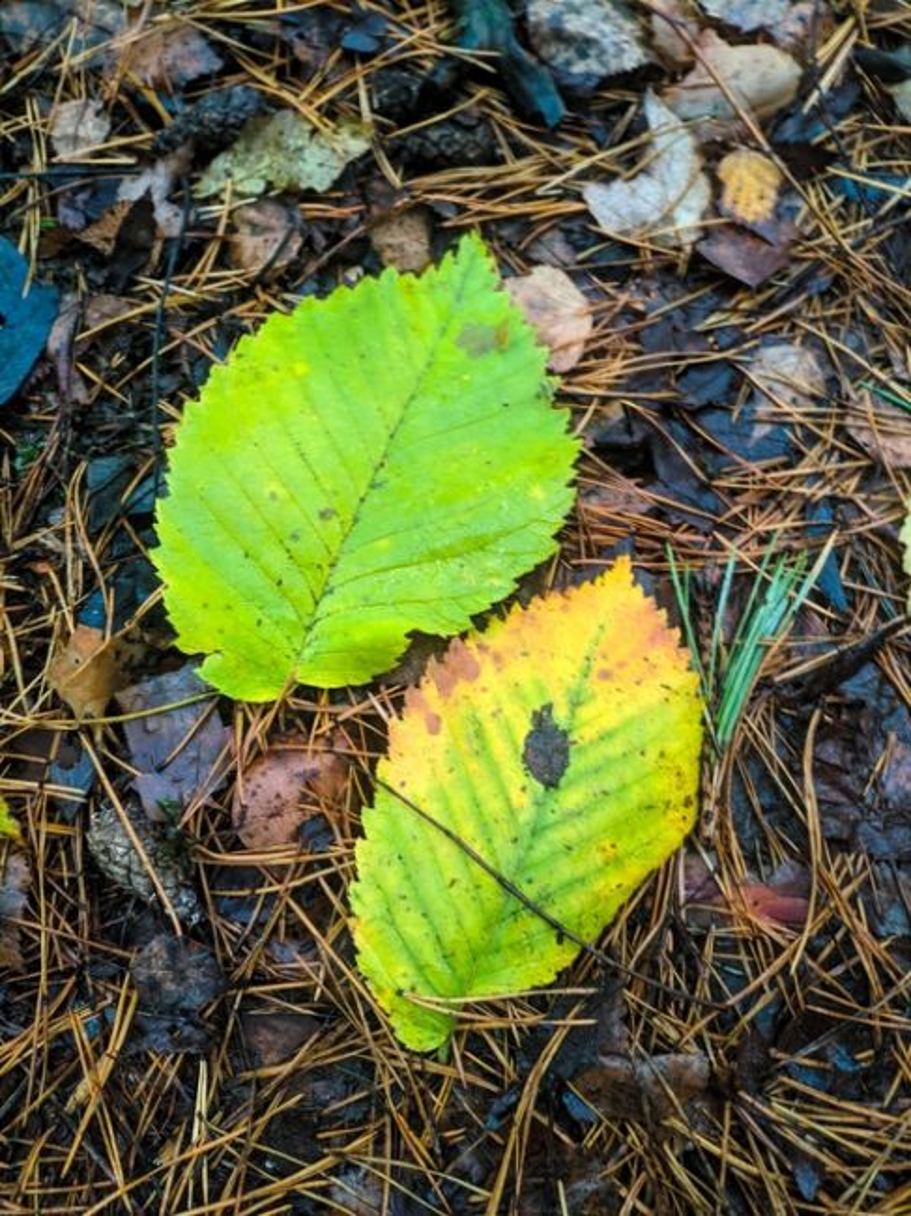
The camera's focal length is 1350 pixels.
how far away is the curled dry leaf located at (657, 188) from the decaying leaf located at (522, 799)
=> 16.5 centimetres
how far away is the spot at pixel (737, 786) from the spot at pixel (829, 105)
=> 18.6 centimetres
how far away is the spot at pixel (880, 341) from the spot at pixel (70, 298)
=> 21.0 centimetres
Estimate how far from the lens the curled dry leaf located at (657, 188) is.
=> 35.1 centimetres
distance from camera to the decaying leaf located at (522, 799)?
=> 30.0 centimetres
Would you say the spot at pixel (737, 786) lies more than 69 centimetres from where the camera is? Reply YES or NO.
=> NO
